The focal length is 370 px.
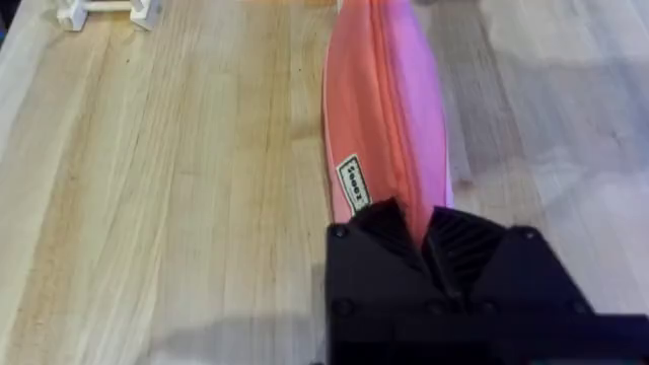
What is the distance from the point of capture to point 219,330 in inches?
9.36

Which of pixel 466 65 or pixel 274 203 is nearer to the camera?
pixel 274 203

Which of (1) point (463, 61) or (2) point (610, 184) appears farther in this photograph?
(1) point (463, 61)

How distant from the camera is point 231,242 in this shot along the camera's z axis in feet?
0.86

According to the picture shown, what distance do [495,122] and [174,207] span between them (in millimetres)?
260

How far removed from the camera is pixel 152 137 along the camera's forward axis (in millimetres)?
300

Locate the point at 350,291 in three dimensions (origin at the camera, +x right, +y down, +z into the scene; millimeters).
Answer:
(10, 38, 134)

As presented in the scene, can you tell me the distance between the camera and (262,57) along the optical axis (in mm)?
334

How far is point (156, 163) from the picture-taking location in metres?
0.29

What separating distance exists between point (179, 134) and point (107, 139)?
58 millimetres

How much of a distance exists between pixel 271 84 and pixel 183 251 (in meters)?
0.16

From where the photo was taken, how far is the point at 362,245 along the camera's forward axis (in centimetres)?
15.3

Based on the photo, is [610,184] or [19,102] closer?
[610,184]

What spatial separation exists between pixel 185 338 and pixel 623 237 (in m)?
0.30

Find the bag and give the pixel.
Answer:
(390, 122)

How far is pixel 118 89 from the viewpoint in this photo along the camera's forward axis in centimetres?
32.1

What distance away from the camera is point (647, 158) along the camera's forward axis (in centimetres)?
28.4

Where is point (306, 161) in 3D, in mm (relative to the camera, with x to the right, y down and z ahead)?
(-12, -19, 288)
